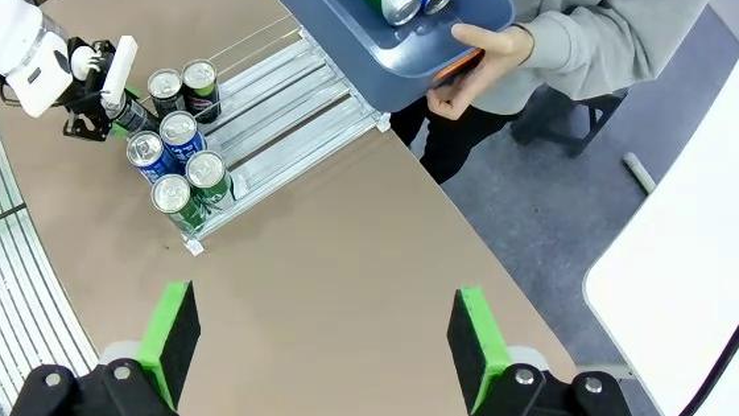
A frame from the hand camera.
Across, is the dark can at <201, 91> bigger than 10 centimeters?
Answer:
no
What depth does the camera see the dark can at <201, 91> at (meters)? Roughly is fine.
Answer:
0.67 meters from the camera.
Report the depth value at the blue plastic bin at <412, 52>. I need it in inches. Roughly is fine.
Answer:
I'd estimate 23 inches.
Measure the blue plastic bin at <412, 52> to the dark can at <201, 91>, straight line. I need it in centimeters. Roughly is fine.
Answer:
Close to 30 centimeters.
